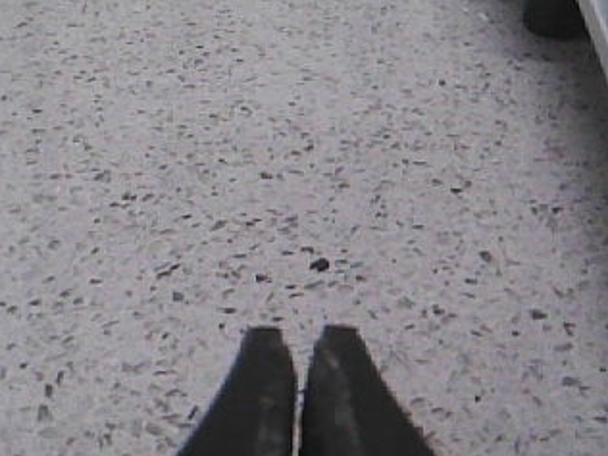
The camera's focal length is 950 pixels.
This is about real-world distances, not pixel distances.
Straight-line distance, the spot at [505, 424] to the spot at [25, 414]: 3.3 inches.
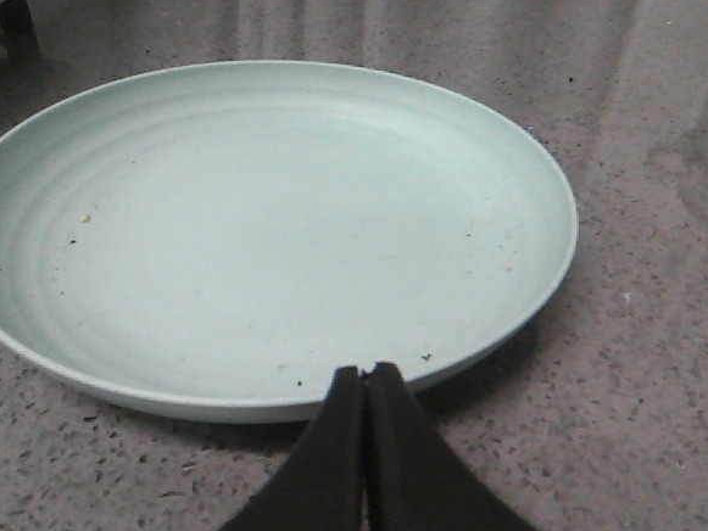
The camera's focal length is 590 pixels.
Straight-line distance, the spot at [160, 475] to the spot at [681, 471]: 5.2 inches.
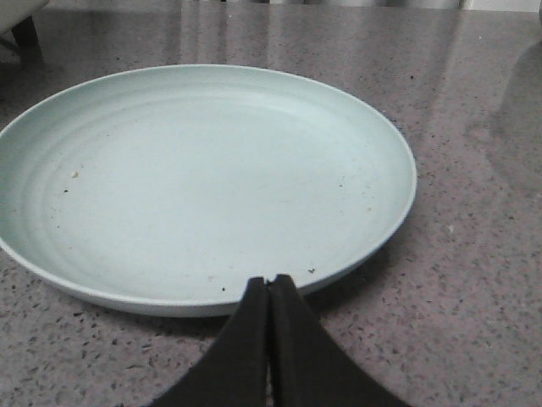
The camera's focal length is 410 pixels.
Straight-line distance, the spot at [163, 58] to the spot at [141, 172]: 7.1 inches.
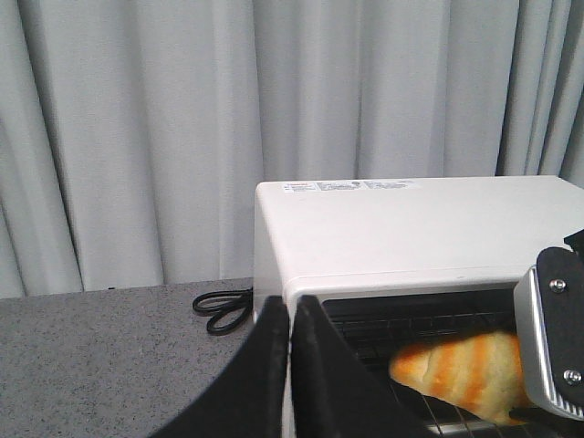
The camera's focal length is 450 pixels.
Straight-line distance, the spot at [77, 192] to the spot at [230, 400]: 21.8 inches.
